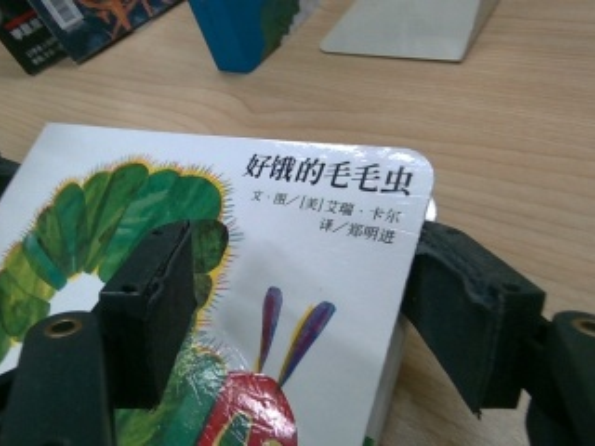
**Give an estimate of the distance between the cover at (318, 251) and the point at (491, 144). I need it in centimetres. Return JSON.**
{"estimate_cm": 11.6}

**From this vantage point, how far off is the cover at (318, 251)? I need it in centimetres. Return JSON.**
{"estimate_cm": 9.4}

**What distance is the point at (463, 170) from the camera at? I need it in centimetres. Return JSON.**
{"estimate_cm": 16.8}

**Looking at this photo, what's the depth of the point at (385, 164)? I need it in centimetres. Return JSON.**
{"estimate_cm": 9.8}

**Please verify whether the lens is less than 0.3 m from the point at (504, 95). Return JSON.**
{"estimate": true}

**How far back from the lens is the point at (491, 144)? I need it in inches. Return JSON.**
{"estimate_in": 6.8}

